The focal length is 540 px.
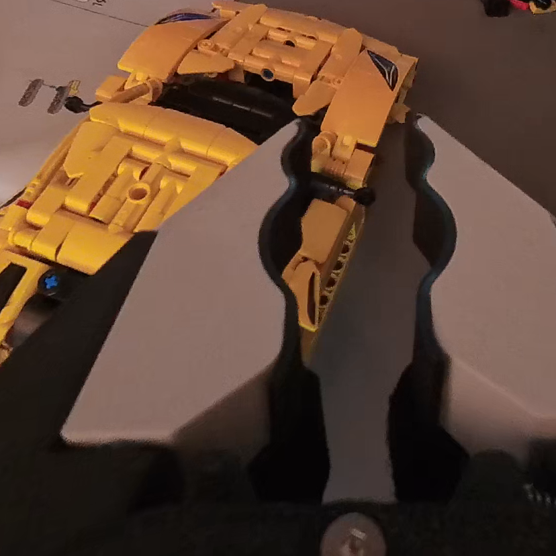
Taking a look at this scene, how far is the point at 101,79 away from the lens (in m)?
0.28

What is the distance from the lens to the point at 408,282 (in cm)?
22.8

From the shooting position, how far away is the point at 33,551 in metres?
0.06

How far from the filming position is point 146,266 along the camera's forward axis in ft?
0.30

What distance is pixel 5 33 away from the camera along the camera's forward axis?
0.30m

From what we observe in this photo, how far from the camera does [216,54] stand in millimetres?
233

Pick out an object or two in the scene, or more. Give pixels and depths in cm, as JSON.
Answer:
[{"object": "grey table", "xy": [524, 128], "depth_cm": 25.2}, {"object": "yellow lego car", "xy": [168, 176], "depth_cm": 17.9}, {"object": "open instruction booklet", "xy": [1, 3], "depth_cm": 31.3}]

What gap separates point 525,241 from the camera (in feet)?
0.28
